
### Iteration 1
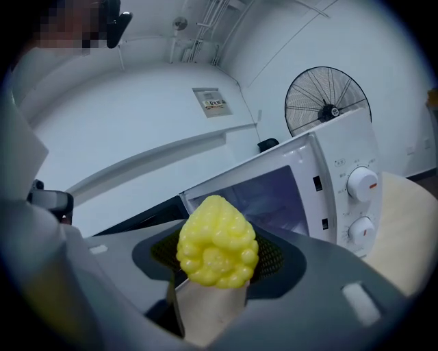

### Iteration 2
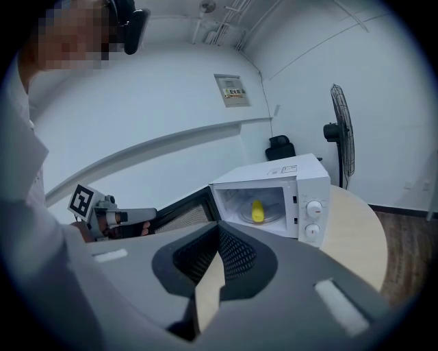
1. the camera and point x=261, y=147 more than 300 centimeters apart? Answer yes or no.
no
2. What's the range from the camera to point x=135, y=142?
83.5 centimeters
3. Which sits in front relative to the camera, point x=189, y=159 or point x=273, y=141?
point x=189, y=159
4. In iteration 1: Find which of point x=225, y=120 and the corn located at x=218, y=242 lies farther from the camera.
point x=225, y=120
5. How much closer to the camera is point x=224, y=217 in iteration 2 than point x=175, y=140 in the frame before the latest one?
49.2 centimeters
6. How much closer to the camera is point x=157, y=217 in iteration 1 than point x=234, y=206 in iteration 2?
34.1 centimeters
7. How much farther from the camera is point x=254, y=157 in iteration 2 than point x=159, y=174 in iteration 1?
42.7 centimeters
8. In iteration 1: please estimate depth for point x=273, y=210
32.9 centimeters
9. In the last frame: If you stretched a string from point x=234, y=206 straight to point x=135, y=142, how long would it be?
107.6 centimeters
